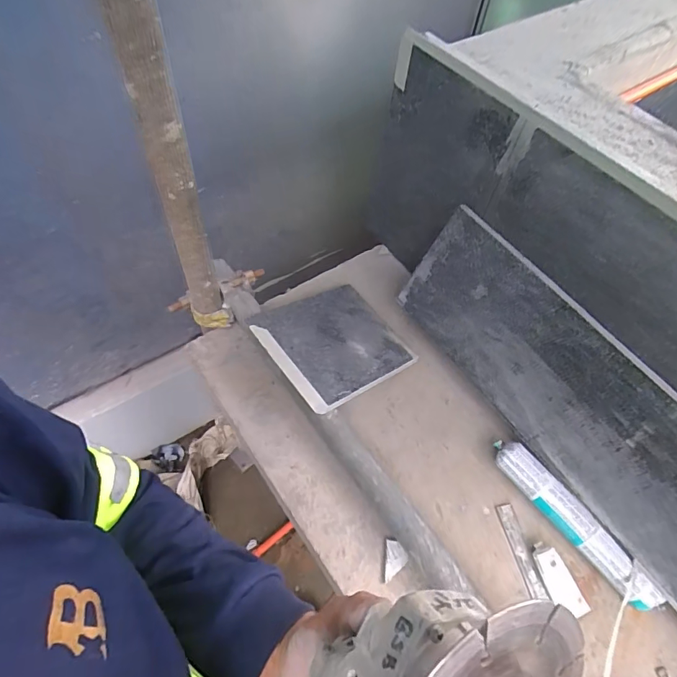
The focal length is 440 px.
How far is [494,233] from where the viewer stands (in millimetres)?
652

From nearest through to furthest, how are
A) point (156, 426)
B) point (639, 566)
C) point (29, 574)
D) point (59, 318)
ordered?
1. point (29, 574)
2. point (639, 566)
3. point (59, 318)
4. point (156, 426)

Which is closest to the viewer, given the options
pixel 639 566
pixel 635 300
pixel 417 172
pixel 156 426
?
pixel 635 300

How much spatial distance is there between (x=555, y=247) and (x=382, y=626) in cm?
54.7

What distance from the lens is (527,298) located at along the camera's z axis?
0.630 metres

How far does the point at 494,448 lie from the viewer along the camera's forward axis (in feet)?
2.307

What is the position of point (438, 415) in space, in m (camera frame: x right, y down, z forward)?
(0.168, 0.130, 0.735)

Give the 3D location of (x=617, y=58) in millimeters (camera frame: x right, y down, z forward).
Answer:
(419, -421, 670)

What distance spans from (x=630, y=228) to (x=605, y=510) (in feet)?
1.283

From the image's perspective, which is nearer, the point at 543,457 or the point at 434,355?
the point at 543,457

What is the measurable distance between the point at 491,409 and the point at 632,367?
22.4cm

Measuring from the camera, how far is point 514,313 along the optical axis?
2.133 feet

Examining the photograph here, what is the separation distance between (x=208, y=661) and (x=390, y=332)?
22.69 inches

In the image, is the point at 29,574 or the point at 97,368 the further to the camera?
the point at 97,368

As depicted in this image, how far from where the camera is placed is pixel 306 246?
1241 mm

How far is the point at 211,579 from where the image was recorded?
0.981 feet

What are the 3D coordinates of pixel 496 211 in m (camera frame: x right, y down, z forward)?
(0.233, -0.188, 0.655)

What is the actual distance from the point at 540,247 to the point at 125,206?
699 millimetres

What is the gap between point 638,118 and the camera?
1.873ft

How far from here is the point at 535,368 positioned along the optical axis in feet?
2.116

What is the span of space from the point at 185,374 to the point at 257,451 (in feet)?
1.746

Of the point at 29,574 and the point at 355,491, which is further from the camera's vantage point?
the point at 355,491

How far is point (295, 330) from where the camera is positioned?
0.735m
